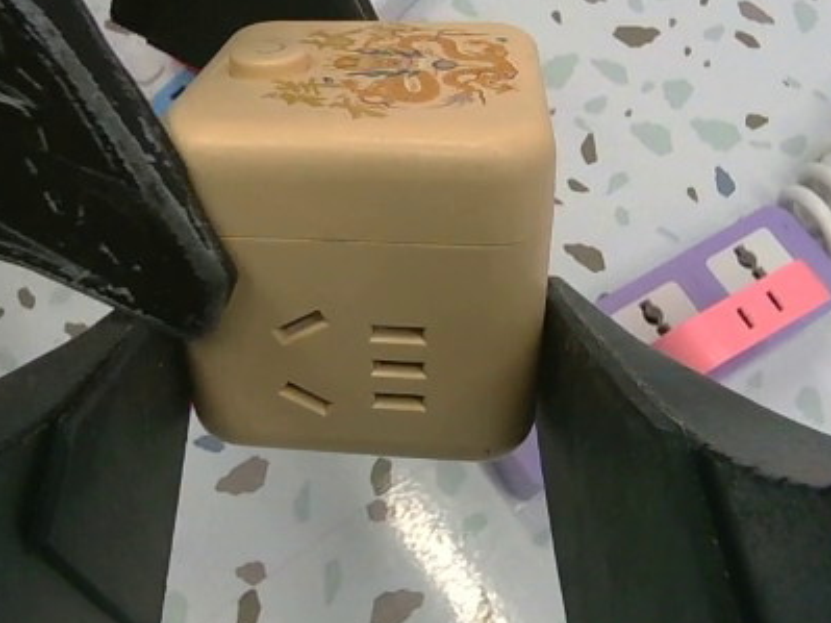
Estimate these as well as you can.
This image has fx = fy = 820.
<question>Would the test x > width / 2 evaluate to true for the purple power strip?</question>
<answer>Yes</answer>
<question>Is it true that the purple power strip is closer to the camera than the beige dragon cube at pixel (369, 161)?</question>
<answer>No</answer>
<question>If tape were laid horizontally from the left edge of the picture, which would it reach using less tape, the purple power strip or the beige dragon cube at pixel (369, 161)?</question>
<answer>The beige dragon cube</answer>
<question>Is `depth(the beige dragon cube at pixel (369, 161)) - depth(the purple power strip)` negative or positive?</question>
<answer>Negative</answer>
